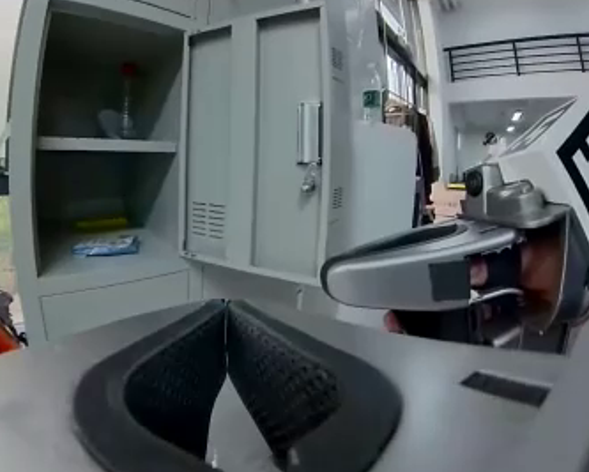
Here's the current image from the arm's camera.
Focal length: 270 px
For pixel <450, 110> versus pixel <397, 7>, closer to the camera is pixel <397, 7>.
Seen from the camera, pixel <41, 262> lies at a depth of 12.3 inches.
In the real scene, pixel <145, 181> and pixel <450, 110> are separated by 278.1 inches, point to point.
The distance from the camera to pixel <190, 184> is 17.4 inches.
